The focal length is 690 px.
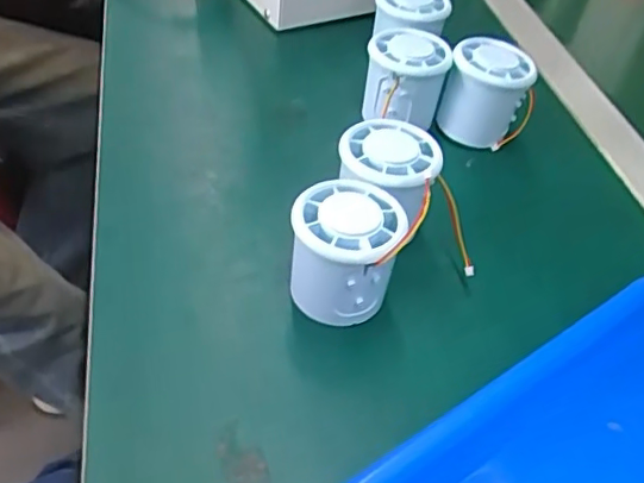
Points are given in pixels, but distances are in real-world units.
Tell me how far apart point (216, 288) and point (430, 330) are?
4.65 inches

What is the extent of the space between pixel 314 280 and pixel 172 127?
0.177m

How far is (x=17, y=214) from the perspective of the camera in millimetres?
972

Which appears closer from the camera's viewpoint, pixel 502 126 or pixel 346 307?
pixel 346 307

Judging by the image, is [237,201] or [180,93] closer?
[237,201]

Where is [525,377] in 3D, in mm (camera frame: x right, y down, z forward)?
(94, 63, 316)

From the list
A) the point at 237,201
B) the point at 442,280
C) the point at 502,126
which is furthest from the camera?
the point at 502,126

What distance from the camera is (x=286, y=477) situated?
29.9cm

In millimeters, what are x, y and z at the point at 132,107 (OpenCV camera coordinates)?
(-132, -93, 480)

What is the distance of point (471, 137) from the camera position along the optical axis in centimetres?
48.4

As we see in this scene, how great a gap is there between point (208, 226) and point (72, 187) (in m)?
0.628

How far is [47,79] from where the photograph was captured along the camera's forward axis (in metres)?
0.917

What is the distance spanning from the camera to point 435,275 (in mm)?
389

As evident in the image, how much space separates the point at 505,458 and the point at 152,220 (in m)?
0.230

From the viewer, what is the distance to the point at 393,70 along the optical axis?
0.458 meters

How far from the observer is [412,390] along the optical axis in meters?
0.336

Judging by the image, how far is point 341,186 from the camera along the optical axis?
1.170 ft

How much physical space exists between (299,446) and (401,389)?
5.9 cm

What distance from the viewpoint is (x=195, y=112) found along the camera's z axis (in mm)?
488

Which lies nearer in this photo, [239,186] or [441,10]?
[239,186]

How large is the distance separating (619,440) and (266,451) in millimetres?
163

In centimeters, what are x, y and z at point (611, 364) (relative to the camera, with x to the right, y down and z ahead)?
(14.3, 6.1, 33.8)

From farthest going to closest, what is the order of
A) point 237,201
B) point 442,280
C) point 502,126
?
point 502,126, point 237,201, point 442,280
